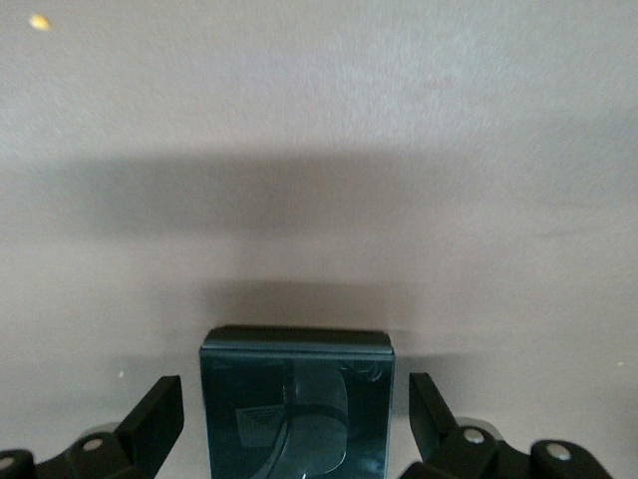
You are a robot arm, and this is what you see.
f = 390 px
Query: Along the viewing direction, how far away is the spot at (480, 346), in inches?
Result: 6.0 in
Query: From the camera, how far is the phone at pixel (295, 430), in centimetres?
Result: 14.4 cm
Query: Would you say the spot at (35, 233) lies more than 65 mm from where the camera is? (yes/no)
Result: Yes
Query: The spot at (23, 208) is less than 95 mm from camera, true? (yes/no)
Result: No
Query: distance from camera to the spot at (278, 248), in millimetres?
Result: 145 mm
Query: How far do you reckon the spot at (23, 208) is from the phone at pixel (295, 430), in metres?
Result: 0.132 m
